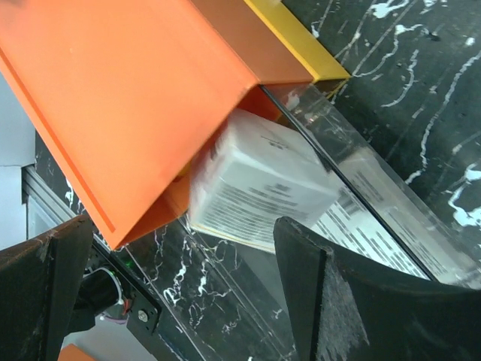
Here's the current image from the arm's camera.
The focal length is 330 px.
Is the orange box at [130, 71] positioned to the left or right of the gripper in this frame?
Confirmed: left.
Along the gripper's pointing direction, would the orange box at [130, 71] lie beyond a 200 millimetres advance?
no
